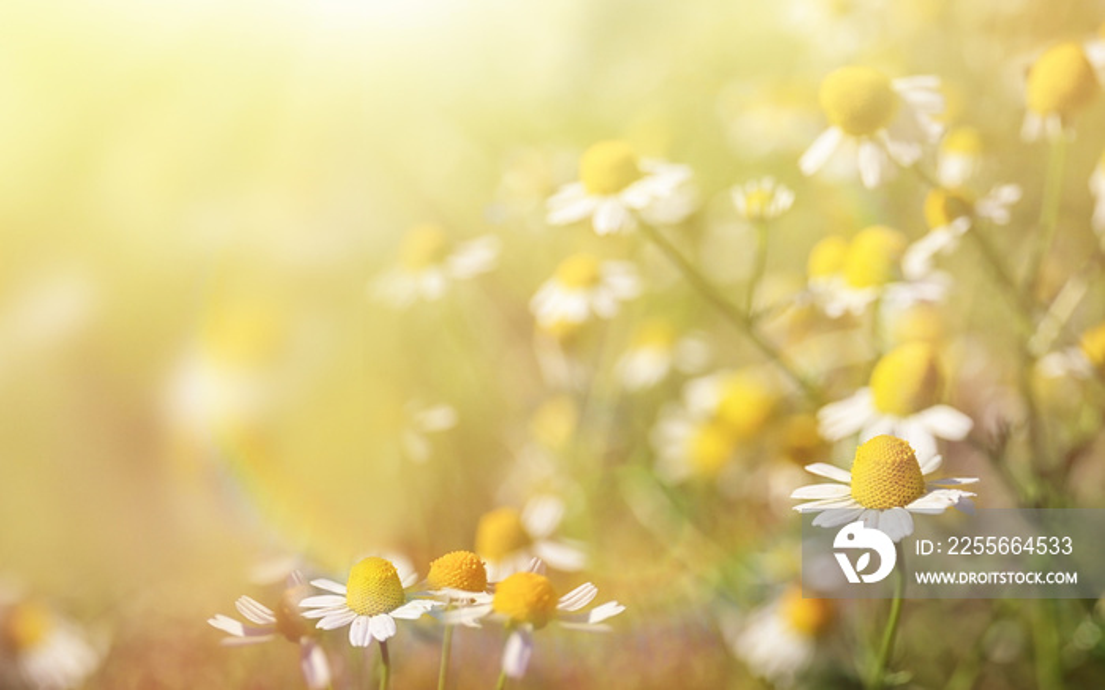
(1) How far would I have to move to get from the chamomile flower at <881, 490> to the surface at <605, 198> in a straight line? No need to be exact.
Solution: About 81 millimeters apart.
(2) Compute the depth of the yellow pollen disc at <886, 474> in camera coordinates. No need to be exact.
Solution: Around 144 millimeters.
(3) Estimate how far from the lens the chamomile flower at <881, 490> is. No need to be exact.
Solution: Maybe 144 millimeters.
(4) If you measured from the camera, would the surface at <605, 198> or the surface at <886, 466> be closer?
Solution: The nearer one is the surface at <886, 466>.
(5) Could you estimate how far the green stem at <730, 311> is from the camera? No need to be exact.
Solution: 187 millimeters or so.
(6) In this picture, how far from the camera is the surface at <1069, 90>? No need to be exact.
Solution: Close to 193 millimeters.
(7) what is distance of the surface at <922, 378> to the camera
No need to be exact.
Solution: Looks like 181 millimeters.
